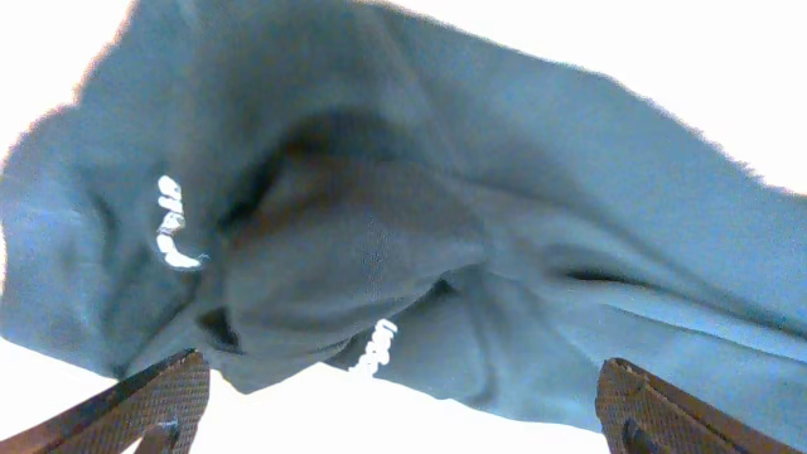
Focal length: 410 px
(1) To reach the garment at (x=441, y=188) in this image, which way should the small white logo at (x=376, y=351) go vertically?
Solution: Up
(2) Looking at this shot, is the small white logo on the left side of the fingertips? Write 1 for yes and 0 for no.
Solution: 1
